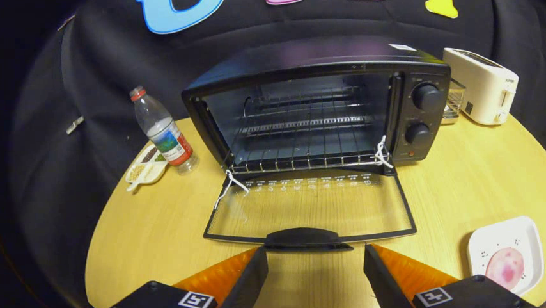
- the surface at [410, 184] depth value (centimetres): 26.3
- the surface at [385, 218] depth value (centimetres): 23.4
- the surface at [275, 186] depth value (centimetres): 34.0
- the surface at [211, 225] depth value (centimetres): 30.4
